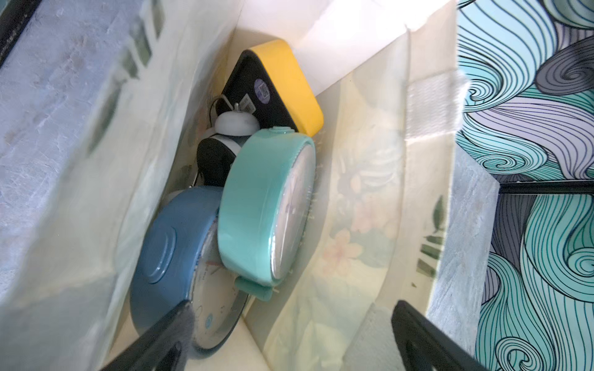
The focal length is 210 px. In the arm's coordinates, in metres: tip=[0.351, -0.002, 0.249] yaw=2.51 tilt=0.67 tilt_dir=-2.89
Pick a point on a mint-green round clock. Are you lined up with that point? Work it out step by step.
Mint-green round clock: at (267, 191)
Going straight down, the gripper lands at: (259, 272)
Error right in the picture ≈ 0.001 m
Error up in the picture ≈ 0.051 m
Picture right, in the arm's axes = (cos(yaw), sin(yaw)) = (cos(2.51), sin(2.51)) = (-0.807, 0.590)
Picture up, in the arm's axes = (-sin(yaw), cos(yaw)) = (-0.590, -0.807)
Move = error right × picture right + error up × picture up = 0.001 × (-0.807, 0.590) + 0.051 × (-0.590, -0.807) = (-0.031, -0.041) m
Target = tip + move = (0.351, -0.002) + (-0.031, -0.041) = (0.320, -0.043) m
Length of the move = √((-0.031)² + (-0.041)²) = 0.051 m
Lined up (within 0.02 m)? 0.051 ≥ 0.02, so no
